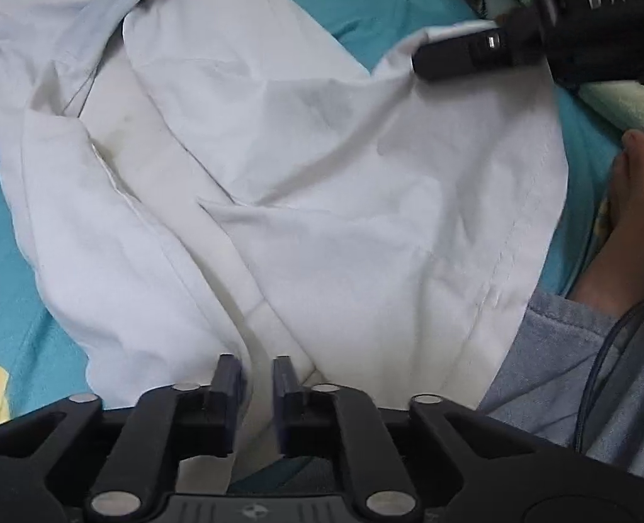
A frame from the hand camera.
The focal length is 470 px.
What's the distance from my viewpoint to the surface at (x=120, y=11)?
[A] 16.8 centimeters [B] 30.9 centimeters
B
The surface at (x=248, y=226) and the surface at (x=444, y=447): which one is nearer to the camera?
[A] the surface at (x=444, y=447) [B] the surface at (x=248, y=226)
A
Between the surface at (x=374, y=438) and the surface at (x=140, y=470), how far is it?
[A] 4.1 centimeters [B] 6.1 centimeters [C] 2.8 centimeters [D] 1.9 centimeters
A
Quick one: depth of the surface at (x=374, y=438)?
[A] 0.8 centimeters [B] 3.8 centimeters [C] 8.1 centimeters [D] 1.8 centimeters
C
